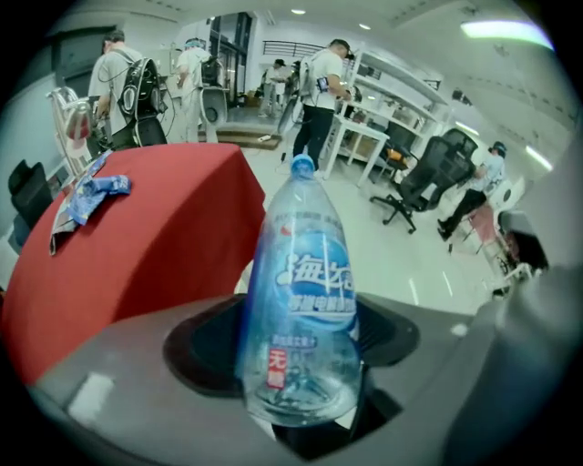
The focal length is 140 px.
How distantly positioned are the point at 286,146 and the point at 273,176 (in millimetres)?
1179

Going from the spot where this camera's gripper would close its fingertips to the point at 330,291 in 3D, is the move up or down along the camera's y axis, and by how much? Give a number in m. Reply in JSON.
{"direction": "up", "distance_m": 0.024}

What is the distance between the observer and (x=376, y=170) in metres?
2.370

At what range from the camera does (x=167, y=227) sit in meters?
0.098

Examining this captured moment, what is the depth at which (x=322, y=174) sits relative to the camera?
175.3 cm

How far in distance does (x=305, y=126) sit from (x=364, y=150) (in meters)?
1.405

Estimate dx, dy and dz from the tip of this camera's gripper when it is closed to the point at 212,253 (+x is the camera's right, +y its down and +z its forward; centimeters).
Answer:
(-12.2, -1.6, 6.6)

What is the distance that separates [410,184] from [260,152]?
2081 mm

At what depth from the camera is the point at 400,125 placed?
1600mm

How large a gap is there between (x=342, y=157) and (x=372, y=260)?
224.6 cm

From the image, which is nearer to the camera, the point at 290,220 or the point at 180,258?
the point at 290,220

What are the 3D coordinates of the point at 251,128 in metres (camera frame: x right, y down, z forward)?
(-0.810, -1.939, 2.296)

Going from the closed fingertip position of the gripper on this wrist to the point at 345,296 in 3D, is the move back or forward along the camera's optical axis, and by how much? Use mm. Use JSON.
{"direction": "back", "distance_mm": 51}

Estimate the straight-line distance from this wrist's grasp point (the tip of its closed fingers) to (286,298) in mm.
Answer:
61

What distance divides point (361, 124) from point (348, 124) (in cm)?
33.5

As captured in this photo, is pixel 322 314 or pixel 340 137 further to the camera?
pixel 340 137

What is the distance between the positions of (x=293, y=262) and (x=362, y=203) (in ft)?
5.659

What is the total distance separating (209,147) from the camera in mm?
199

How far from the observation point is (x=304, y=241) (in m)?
0.067

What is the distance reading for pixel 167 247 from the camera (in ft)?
0.323

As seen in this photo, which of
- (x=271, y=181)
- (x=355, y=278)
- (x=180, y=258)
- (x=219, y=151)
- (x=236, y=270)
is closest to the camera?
(x=180, y=258)

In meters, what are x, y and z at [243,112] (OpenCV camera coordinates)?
(-1.656, -3.858, 3.649)

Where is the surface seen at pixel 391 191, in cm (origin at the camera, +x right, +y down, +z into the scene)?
(161.1, -58.8, 193.9)

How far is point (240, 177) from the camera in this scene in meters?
0.225

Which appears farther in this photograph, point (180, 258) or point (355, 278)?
point (355, 278)

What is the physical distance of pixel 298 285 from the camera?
0.184 ft

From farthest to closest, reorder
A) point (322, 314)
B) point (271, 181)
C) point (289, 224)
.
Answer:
1. point (271, 181)
2. point (289, 224)
3. point (322, 314)
